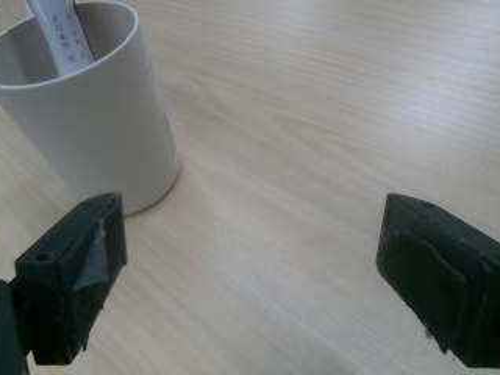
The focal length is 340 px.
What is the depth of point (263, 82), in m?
0.28
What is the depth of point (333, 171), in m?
0.21
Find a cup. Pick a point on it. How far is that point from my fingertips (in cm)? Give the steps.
Where the fingertips would meet: at (246, 207), depth ≈ 11.2 cm
Cup: at (83, 117), depth ≈ 14.9 cm
Ahead = object depth - fingertip depth = 14.9 - 11.2 = 3.7 cm
Right of the fingertips ≈ -6.8 cm
Down from the fingertips ≈ -3.7 cm
Straight-line distance = sqrt(ahead^2 + right^2 + down^2) = sqrt(3.7^2 + (-6.8)^2 + (-3.7)^2) = 8.6 cm
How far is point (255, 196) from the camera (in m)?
0.20
